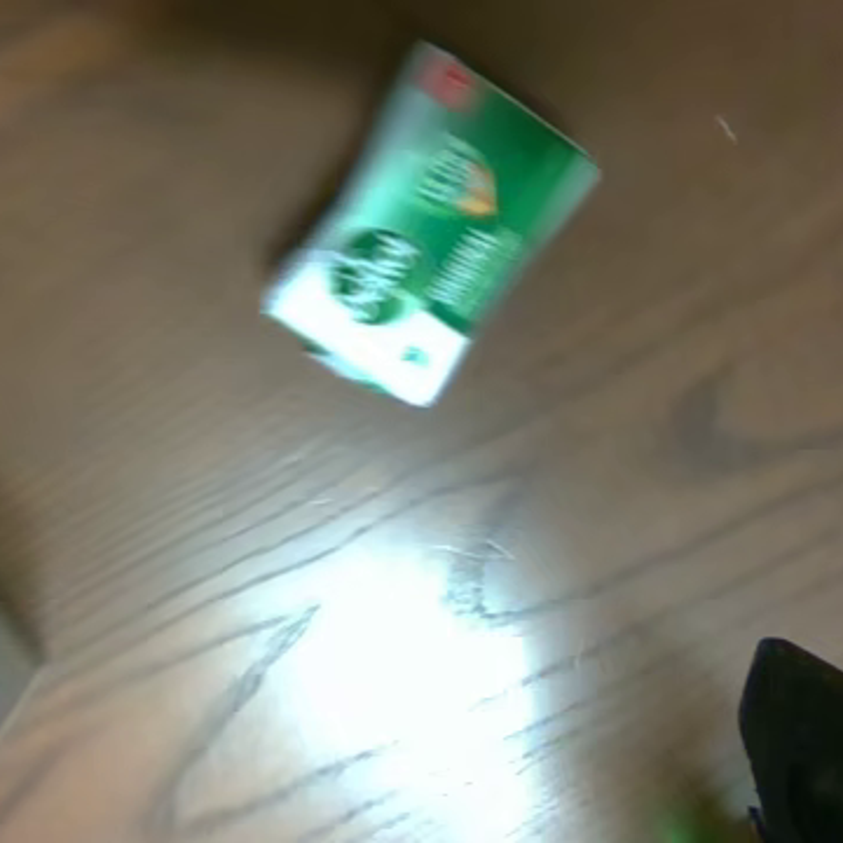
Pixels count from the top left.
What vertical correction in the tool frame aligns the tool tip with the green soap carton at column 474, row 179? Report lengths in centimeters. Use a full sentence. In the end effector's frame, the vertical correction needed to align with the green soap carton at column 474, row 179 is 4.5 cm up.
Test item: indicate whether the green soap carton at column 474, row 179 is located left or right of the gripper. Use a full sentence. Aligning the TCP with the green soap carton at column 474, row 179 requires a shift to the right.
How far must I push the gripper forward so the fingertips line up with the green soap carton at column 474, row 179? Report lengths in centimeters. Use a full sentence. Projected onto the approach axis, the distance from the fingertips to the green soap carton at column 474, row 179 comes to 14.1 cm.
